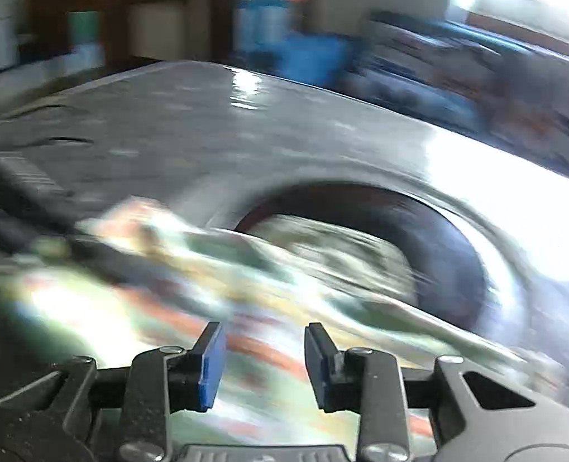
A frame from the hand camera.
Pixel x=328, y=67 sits 167.6 cm from the camera.
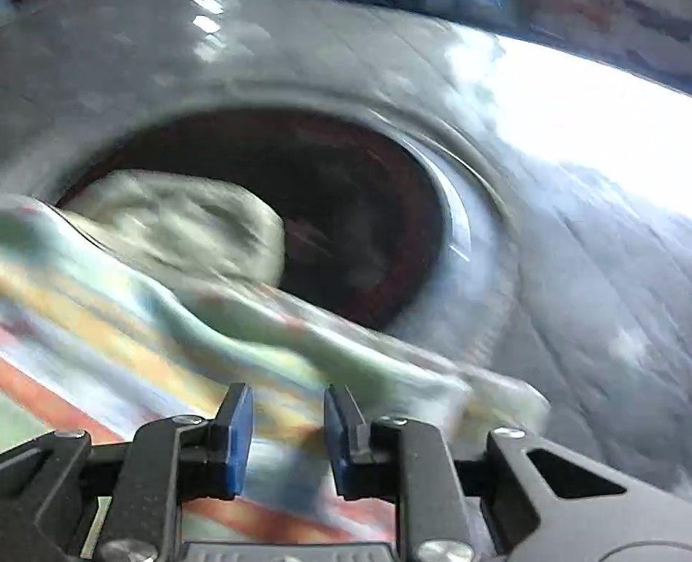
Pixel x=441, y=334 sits 21.8 cm from the camera.
